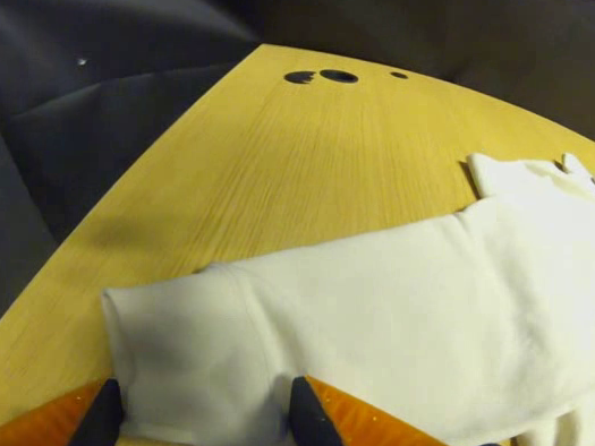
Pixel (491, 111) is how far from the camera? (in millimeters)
467 mm.
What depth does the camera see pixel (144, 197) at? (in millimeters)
234 mm.
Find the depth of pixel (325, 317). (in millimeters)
167 mm.
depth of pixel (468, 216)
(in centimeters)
25.1 cm.
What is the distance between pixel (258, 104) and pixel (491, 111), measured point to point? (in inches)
14.0 in.
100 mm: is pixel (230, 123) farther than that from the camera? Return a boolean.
True
